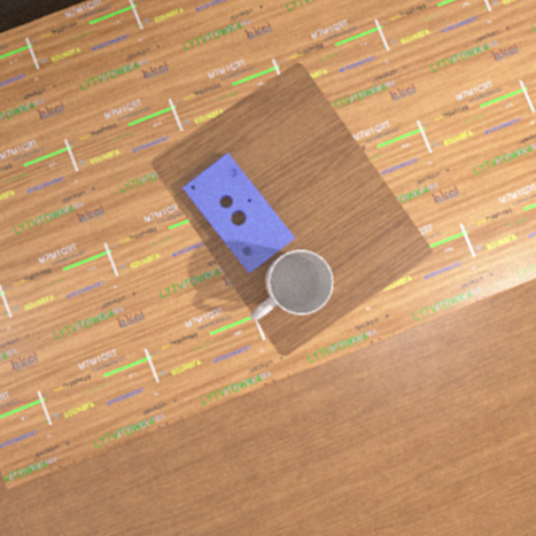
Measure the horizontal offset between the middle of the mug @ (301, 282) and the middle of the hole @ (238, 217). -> roughly 12.8 cm
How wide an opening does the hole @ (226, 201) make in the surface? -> roughly 2.1 cm
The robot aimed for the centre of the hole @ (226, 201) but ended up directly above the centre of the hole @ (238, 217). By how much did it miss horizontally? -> roughly 3.1 cm
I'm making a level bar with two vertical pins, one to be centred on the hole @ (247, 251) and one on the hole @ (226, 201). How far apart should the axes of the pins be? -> roughly 8.3 cm
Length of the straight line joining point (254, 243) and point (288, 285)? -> roughly 8.3 cm
